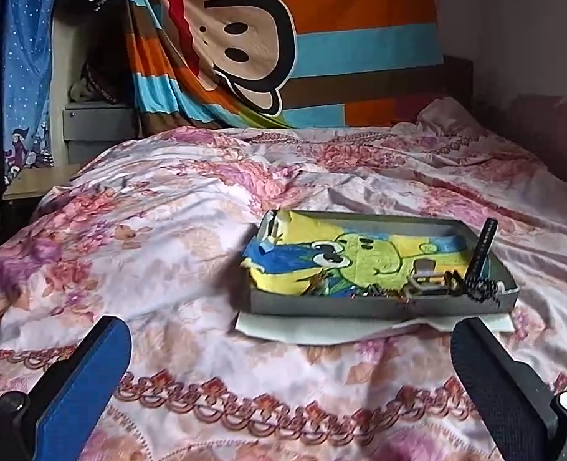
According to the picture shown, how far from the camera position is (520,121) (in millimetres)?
1430

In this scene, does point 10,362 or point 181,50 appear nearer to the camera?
point 10,362

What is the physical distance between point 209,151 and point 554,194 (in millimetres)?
1018

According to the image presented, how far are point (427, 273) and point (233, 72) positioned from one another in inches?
54.29

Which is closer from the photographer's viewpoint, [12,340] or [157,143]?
[12,340]

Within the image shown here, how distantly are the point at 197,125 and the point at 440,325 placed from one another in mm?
1224

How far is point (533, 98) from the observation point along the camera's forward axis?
1.321m

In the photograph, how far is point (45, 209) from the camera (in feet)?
2.133

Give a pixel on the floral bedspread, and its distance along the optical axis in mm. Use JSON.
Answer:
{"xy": [185, 226], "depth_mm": 552}

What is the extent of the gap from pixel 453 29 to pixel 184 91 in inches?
55.53

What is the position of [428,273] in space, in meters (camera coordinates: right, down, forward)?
(0.187, 0.057, 0.469)

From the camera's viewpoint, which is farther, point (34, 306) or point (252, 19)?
point (252, 19)

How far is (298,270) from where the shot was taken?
542 mm

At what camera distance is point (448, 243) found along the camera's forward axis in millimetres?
622

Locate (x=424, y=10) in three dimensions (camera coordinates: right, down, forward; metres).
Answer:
(0.680, -1.056, 1.548)

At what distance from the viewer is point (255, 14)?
150.5cm

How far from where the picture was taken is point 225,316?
44.1 cm

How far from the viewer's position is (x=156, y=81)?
4.196 ft
